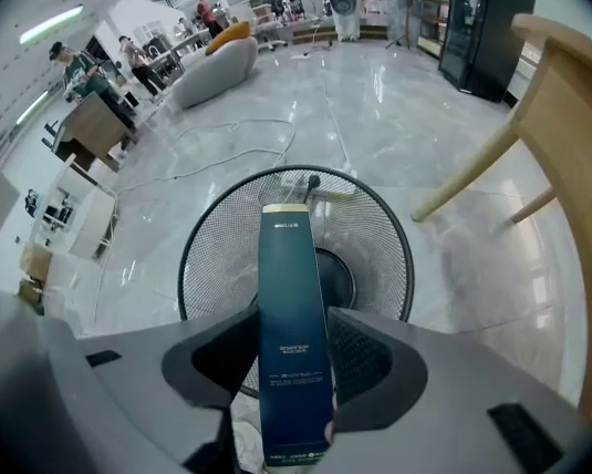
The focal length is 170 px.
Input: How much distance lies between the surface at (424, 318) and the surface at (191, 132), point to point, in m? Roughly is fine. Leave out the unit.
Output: 1.42
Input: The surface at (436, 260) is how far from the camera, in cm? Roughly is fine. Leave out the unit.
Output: 34
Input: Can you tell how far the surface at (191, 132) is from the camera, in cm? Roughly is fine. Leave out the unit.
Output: 87
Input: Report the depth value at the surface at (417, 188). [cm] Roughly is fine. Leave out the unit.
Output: 42
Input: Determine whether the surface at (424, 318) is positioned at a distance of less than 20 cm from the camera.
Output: No.
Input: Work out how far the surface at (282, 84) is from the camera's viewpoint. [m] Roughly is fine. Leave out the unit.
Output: 0.88
